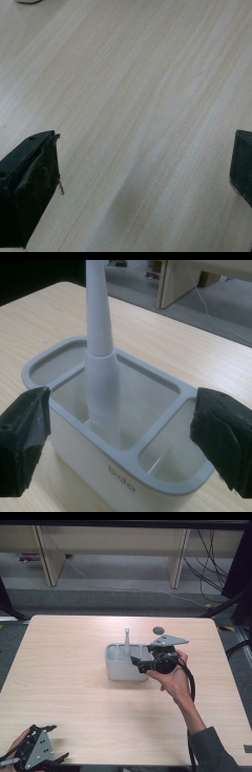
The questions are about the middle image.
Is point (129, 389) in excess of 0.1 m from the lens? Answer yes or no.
yes
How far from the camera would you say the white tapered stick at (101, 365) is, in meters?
0.130 m
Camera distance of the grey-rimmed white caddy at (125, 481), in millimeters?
133 mm
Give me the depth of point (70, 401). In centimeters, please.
18.2 cm
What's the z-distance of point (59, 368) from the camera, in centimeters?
19.9 cm
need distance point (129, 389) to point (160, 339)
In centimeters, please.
22.8 cm
